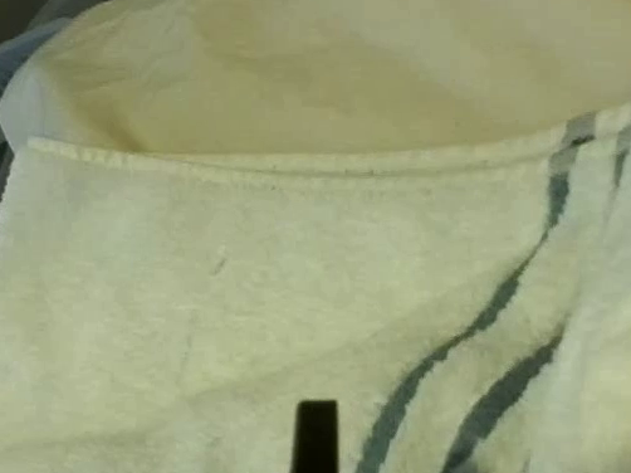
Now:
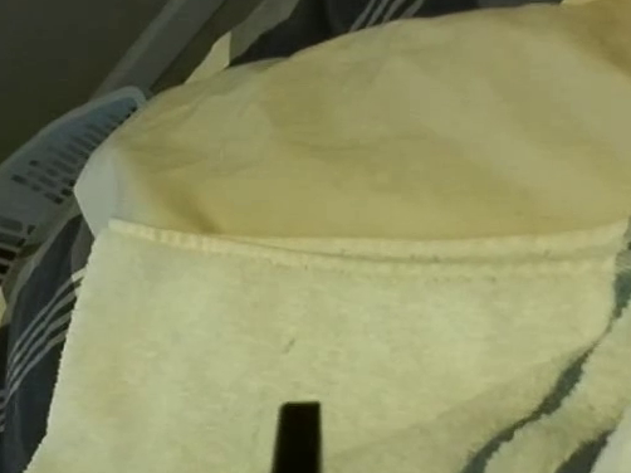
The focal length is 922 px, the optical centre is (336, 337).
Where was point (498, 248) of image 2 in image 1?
[435, 159]
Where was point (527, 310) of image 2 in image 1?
[464, 222]
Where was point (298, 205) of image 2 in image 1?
[229, 121]
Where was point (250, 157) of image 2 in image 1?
[179, 72]
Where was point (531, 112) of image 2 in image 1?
[470, 16]
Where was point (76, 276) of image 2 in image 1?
out of view
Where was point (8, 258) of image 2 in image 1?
out of view
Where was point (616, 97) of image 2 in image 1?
out of view
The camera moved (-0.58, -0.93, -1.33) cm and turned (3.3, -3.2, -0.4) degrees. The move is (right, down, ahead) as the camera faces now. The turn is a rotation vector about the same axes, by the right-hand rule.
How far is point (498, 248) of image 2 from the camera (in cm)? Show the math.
Same point in image 1: (435, 159)
Lens distortion: small
With the camera's turn undone = (435, 159) rotated by (-3.3, 3.2, 0.4) degrees = (487, 213)
Parallax in y = 213 - 248 = -35 px
Pixels from centre = 213 - 337 = -124 px
Depth = (focal length * move down - pixels from centre * move ahead) / parallax = (922 * (-0.93) - (-124) * (-1.33)) / (-35) = (-857.46 - 164.92) / (-35) = -1022.38 / (-35) = 29.2 cm
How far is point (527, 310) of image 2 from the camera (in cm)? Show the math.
Same point in image 1: (464, 222)
Lens distortion: small
With the camera's turn undone = (464, 222) rotated by (-3.3, 3.2, 0.4) degrees = (517, 276)
Parallax in y = 276 - 310 = -34 px
Pixels from centre = 276 - 337 = -61 px
Depth = (focal length * move down - pixels from centre * move ahead) / parallax = (922 * (-0.93) - (-61) * (-1.33)) / (-34) = (-857.46 - 81.13) / (-34) = -938.59 / (-34) = 27.6 cm
